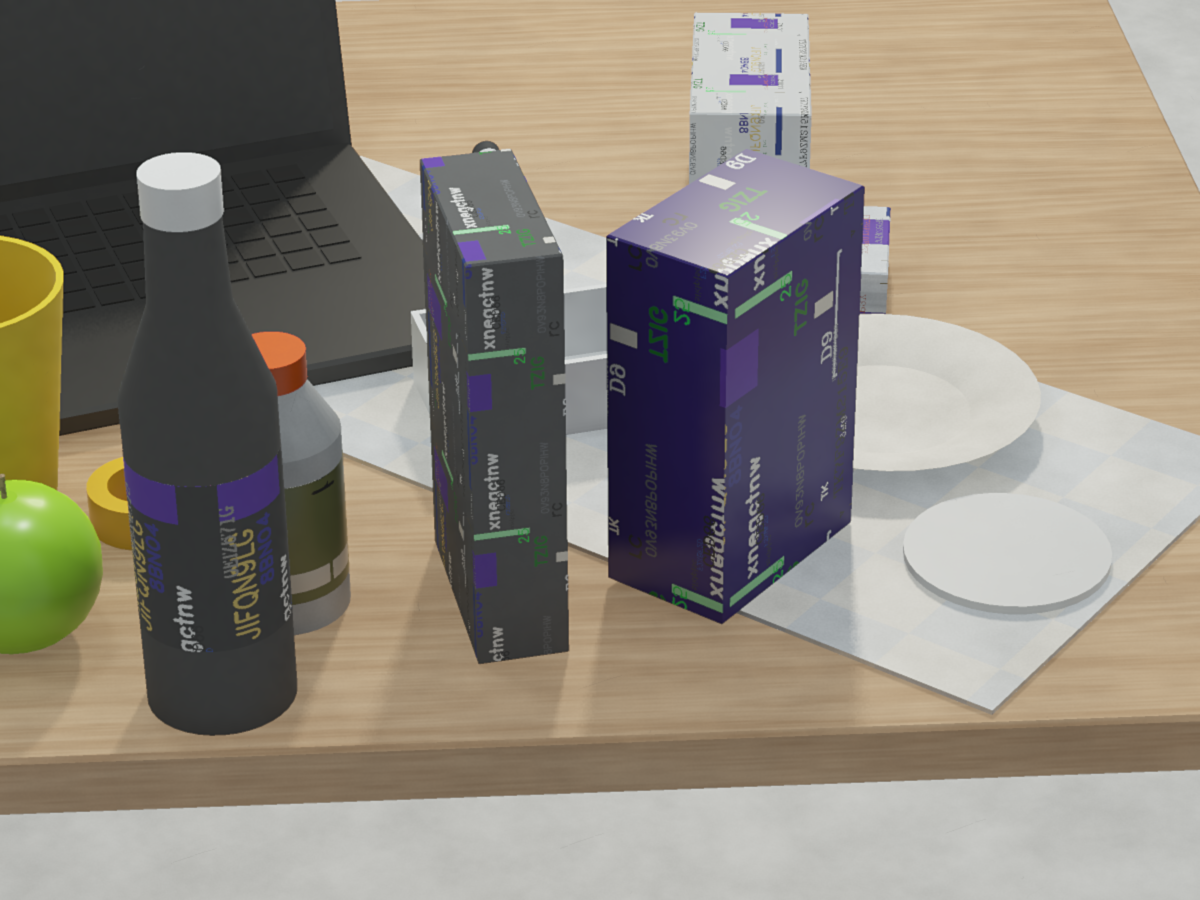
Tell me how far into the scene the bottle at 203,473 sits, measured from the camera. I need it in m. 1.17 m, roughly.
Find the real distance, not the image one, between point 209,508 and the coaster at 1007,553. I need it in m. 0.35 m
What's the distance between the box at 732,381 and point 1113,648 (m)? Around 0.20 m, point to point.
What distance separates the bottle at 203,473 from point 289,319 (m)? ~0.33 m
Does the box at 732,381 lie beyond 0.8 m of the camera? Yes
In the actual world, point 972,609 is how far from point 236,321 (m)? They're about 0.34 m apart.
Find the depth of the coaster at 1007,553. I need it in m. About 1.33 m from the camera.
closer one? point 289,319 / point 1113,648 That would be point 1113,648.
